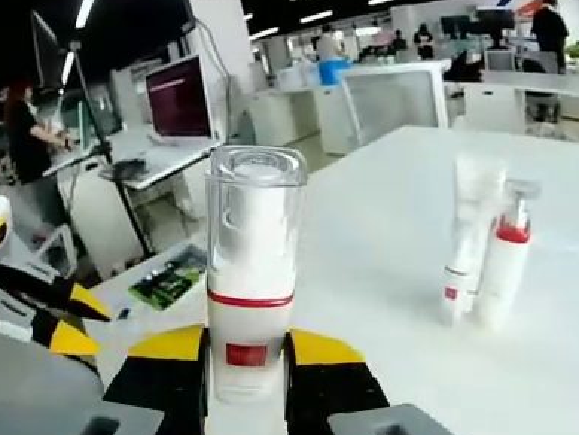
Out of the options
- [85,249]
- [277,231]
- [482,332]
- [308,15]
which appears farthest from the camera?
[308,15]

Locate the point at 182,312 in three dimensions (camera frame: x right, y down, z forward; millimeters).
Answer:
(-150, 140, 424)

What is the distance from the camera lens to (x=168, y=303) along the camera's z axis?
0.44 m

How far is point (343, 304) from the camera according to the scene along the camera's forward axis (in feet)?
1.29

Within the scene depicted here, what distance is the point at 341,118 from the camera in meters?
2.91

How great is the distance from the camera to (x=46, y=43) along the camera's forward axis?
3.121ft

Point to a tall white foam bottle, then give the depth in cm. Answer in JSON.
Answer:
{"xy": [253, 274], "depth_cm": 9.5}

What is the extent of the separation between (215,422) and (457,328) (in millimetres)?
278

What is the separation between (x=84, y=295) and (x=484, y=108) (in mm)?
2404

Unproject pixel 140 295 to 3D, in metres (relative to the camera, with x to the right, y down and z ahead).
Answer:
(-0.240, 0.135, 0.468)

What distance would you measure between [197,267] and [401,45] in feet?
18.99

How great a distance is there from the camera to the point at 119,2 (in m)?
0.71

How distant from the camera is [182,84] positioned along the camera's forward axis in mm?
756

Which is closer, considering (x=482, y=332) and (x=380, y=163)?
(x=482, y=332)

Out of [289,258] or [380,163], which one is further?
[380,163]

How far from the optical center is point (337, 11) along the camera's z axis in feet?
16.41

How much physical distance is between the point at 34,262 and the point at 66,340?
0.09 m

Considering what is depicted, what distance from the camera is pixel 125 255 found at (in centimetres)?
176.4
